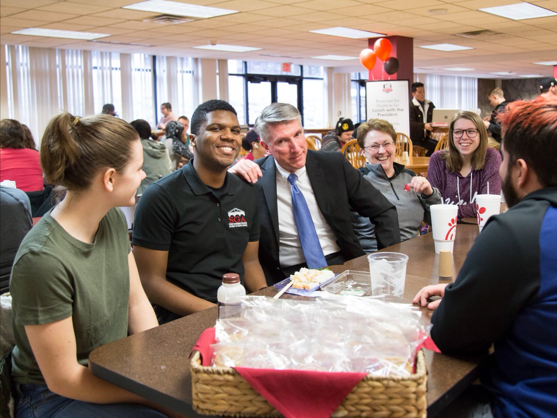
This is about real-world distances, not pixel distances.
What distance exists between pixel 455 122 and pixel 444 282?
1.77 metres

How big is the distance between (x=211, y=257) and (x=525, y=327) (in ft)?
3.91

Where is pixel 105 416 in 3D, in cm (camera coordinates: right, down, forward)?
(-42, 50, 130)

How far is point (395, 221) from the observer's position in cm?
253

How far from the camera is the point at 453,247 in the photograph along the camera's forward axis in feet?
6.90

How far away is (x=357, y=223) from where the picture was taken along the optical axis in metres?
2.82

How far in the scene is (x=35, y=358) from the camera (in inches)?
54.1

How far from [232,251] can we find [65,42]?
8.15 meters

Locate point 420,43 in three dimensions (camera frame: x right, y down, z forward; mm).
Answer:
(2552, -2970, 9656)

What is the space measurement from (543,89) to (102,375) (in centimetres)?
580

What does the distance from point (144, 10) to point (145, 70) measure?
480cm

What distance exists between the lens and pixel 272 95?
1355 cm

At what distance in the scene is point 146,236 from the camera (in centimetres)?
191

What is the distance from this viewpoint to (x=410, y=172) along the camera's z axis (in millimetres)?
2988

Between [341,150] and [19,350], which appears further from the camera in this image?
[341,150]

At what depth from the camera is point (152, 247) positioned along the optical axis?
1.90 metres

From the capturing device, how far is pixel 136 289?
5.32 ft

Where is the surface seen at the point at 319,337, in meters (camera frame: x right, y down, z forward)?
(0.08, 0.25, 1.04)

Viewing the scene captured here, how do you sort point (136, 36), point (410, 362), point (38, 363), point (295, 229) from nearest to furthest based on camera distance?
point (410, 362) → point (38, 363) → point (295, 229) → point (136, 36)

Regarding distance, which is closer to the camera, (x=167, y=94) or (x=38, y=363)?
(x=38, y=363)

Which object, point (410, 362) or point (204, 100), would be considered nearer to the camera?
point (410, 362)

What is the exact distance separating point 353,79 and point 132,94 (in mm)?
6993

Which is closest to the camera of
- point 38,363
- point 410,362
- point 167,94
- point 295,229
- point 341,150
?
point 410,362
